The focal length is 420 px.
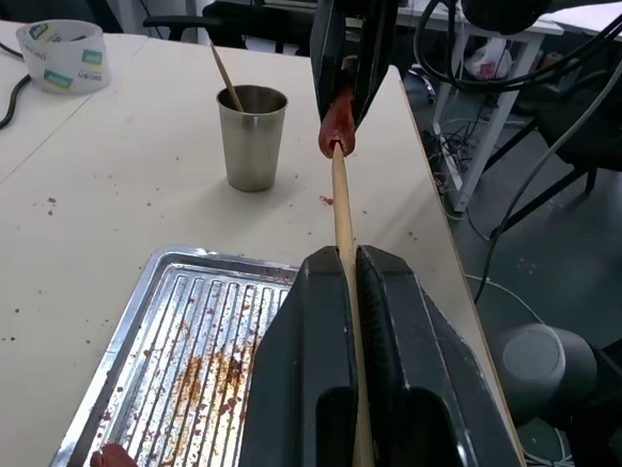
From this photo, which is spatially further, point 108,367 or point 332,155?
point 108,367

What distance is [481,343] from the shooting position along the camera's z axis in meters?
0.304

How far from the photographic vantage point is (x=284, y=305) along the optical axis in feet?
0.246

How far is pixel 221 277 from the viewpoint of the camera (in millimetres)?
312

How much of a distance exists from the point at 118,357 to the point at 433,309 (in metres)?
0.229

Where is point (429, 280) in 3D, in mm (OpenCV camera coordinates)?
(97, 39, 346)

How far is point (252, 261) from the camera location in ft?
1.055

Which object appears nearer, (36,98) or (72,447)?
(72,447)

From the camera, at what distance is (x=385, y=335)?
2.59 inches

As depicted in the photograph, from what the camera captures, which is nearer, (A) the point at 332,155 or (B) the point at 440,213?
(A) the point at 332,155

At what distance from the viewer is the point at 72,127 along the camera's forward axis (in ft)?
1.537

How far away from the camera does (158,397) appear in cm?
23.8

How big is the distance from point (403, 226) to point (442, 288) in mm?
78

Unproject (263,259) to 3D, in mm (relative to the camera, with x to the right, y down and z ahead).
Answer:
(-38, 20, 338)

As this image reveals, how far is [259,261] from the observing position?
0.323 metres

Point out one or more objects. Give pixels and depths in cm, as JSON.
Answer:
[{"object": "wooden skewer", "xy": [341, 217], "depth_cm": 10.9}]

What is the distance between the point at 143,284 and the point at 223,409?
0.107 meters

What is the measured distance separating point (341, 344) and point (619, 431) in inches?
15.76
